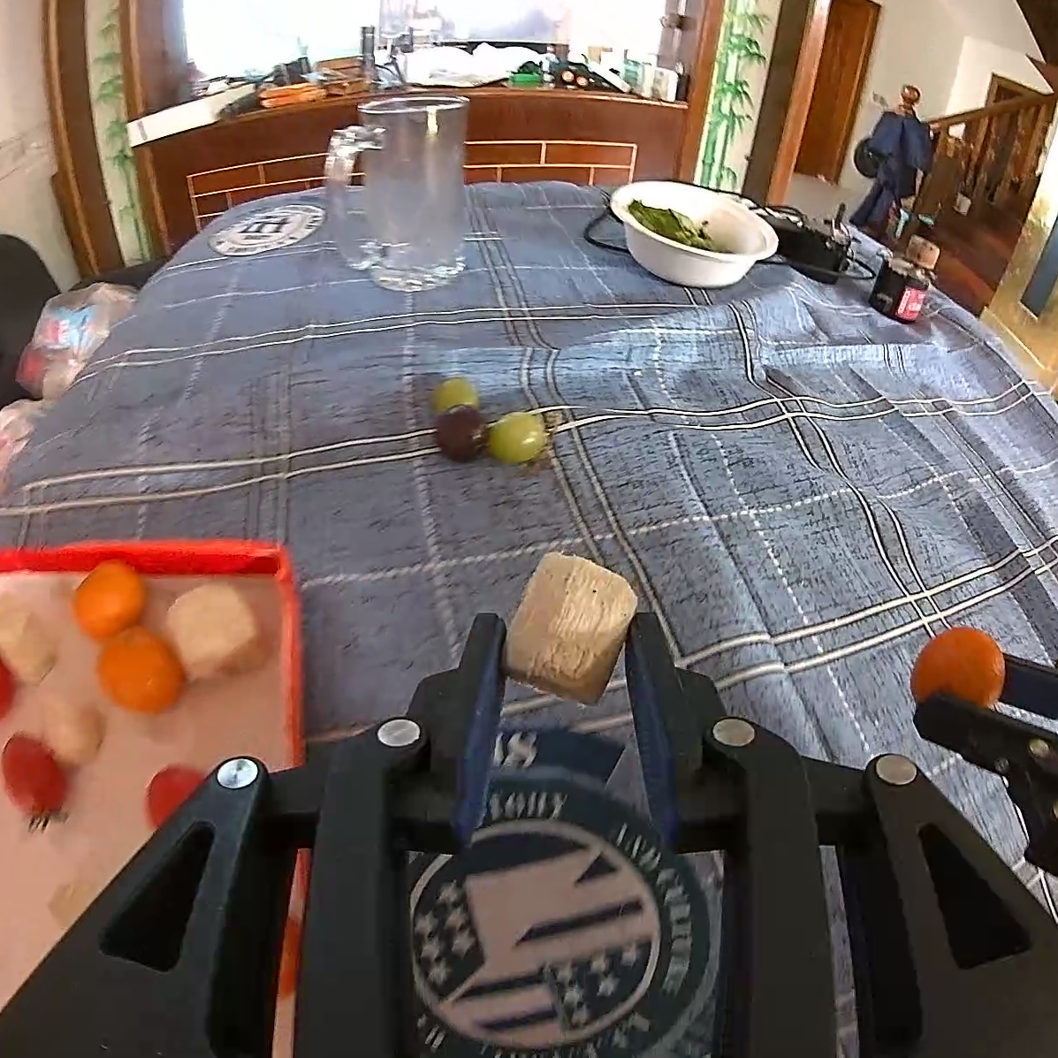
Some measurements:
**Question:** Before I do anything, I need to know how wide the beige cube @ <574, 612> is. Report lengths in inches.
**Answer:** 0.9 in

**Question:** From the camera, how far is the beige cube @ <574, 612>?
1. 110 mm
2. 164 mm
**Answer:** 1. 110 mm

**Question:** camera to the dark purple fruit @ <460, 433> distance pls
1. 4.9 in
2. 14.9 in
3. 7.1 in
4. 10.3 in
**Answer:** 4. 10.3 in

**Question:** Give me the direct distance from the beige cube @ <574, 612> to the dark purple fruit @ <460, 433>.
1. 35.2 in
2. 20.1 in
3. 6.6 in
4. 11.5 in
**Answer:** 3. 6.6 in

